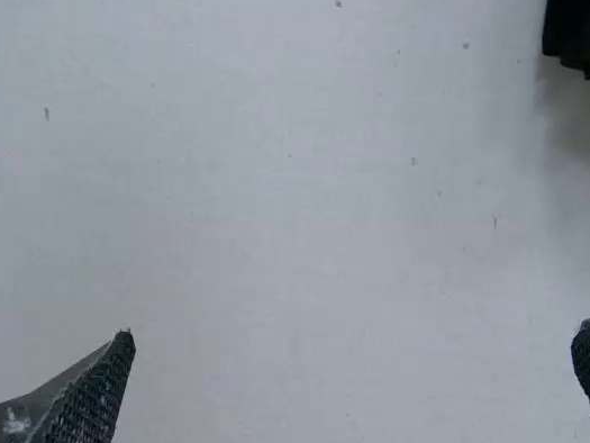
Input: What depth does the camera see point 79,121 at in millimeters? No need to be exact.
Output: around 512 mm
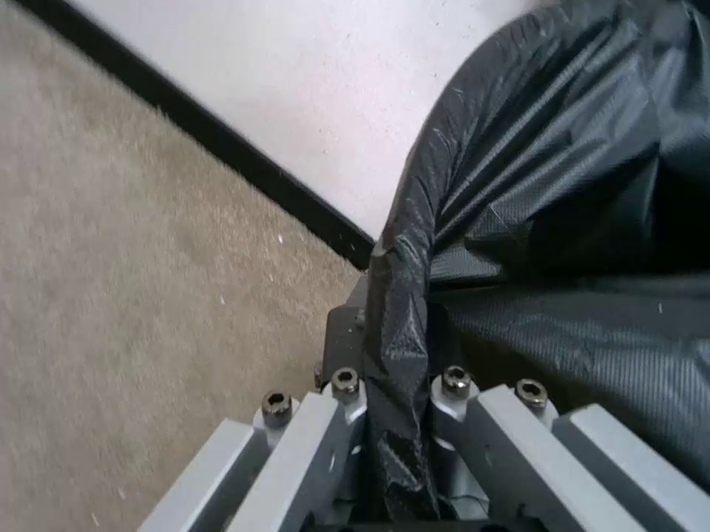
Input: What depth does the camera see point 409,102 at in millimeters? No need to be exact.
Output: around 482 mm
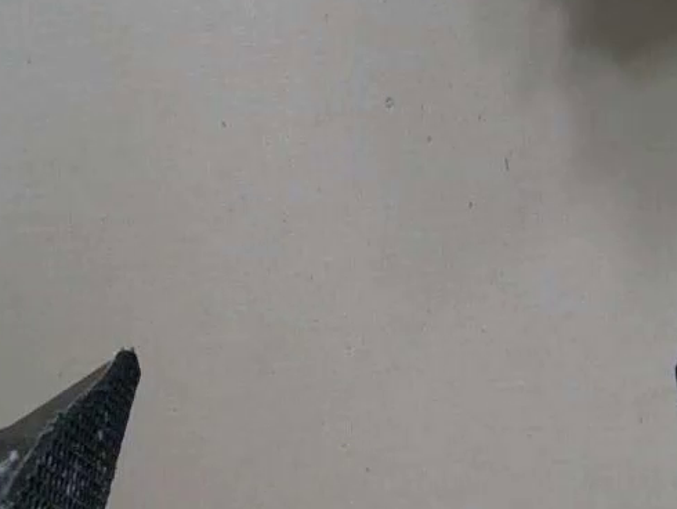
Input: What depth does the camera see point 444,310 at in millimeters? No need to be exact.
Output: around 485 mm
